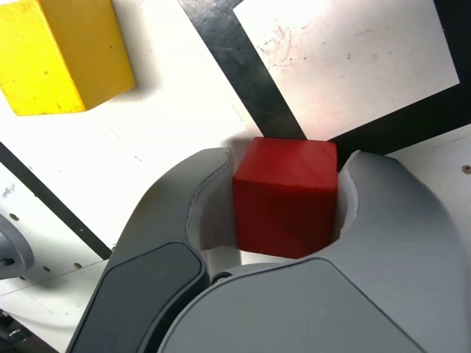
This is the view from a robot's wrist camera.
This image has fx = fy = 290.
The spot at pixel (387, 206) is 6 centimeters above the tabletop.
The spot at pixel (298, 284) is 9 centimeters above the tabletop.
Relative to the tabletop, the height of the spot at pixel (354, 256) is 8 centimeters.
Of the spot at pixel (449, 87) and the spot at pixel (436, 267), the spot at pixel (436, 267) is higher.
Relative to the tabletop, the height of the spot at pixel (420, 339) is 10 centimeters.
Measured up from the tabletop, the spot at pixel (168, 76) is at 0 centimeters.
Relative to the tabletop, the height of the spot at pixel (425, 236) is 7 centimeters.
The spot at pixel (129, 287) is 10 centimeters above the tabletop.
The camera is 13 centimeters above the tabletop.
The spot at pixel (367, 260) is 8 centimeters above the tabletop.
